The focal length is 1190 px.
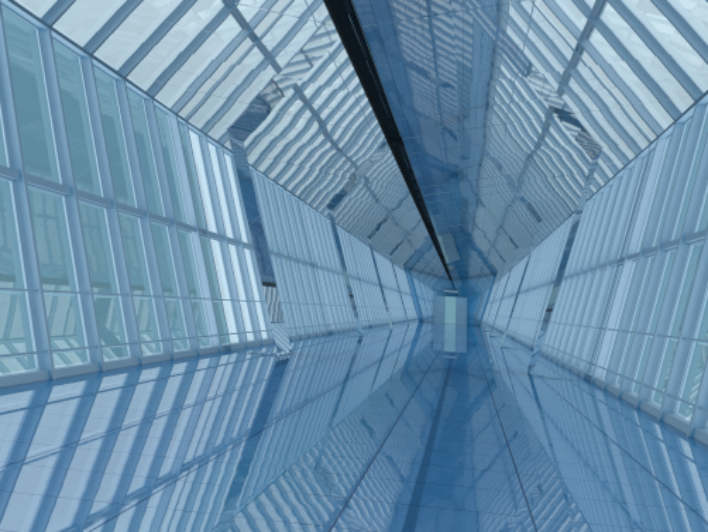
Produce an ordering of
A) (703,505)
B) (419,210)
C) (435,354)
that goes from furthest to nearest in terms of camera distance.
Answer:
(419,210) → (435,354) → (703,505)

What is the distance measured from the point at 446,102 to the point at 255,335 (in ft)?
31.3

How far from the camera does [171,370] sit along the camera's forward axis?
17436mm

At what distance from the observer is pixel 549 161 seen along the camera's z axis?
2528cm

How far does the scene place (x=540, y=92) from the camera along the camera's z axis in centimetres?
1655

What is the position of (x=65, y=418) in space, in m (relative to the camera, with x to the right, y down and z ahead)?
(-2.36, 1.19, 10.34)

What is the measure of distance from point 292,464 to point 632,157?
55.0ft

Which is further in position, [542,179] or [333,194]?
[333,194]

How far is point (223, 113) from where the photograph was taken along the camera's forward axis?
21.8 m

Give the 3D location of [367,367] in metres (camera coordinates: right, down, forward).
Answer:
(0.21, 1.66, 22.55)

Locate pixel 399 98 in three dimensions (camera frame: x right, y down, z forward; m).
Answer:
(0.61, -2.10, 15.46)

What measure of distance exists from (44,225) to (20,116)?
12.0ft

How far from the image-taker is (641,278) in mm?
21547

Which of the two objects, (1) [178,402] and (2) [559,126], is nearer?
(1) [178,402]

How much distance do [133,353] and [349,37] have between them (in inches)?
294

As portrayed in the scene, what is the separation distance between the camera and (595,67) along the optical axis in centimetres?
1518

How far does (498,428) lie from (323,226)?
31.3m

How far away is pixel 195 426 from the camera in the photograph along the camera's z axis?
1054 cm

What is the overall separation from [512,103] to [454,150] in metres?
4.32

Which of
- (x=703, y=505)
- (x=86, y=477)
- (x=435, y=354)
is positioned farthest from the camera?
(x=435, y=354)

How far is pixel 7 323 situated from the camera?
3053 centimetres

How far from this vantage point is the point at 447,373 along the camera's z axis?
22828 millimetres

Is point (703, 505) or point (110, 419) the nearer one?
point (703, 505)
